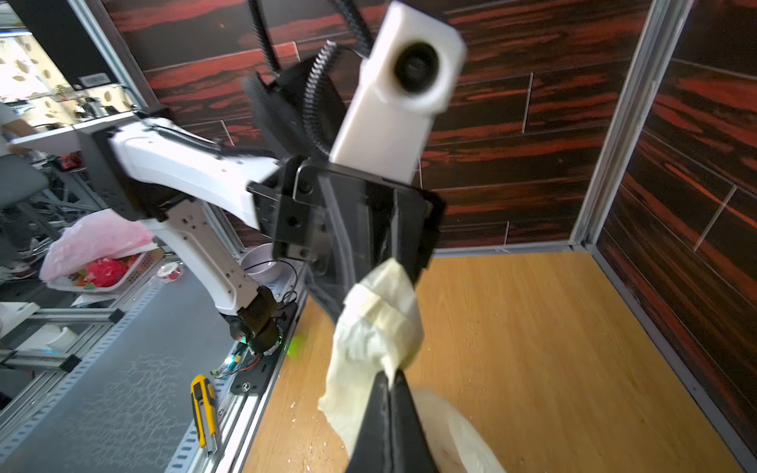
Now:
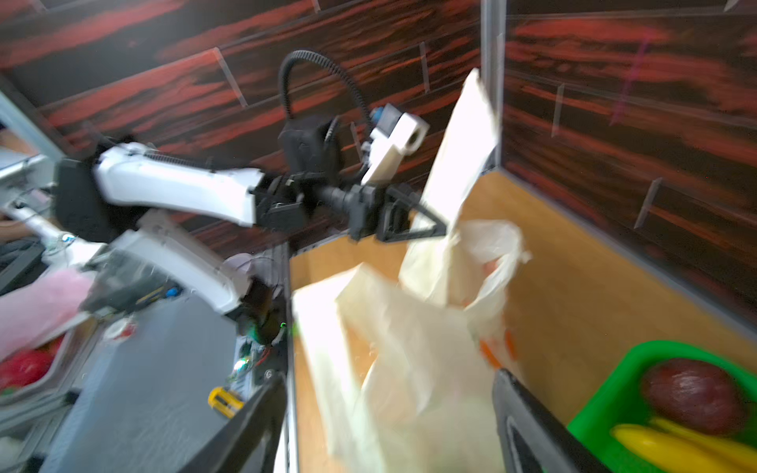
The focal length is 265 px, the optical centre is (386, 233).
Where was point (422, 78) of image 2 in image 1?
[520, 115]
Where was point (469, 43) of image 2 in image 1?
[602, 84]
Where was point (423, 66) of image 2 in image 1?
[526, 101]
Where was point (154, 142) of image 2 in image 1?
[224, 121]
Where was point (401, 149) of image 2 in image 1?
moved
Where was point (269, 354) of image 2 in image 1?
[256, 365]
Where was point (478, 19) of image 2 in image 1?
[627, 55]
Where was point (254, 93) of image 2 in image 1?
hidden
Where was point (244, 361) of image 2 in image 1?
[234, 359]
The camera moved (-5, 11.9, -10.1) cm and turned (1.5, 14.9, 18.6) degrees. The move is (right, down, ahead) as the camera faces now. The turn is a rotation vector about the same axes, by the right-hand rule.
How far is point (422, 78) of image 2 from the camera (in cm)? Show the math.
Match in image 1: (520, 115)
Lens distortion: small, but non-square pixels can throw off triangulation
Depth by eye ≈ 71.6 cm
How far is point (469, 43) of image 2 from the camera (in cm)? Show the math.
Match in image 1: (602, 84)
Lens distortion: small, but non-square pixels can throw off triangulation
Depth by eye ≈ 70.7 cm
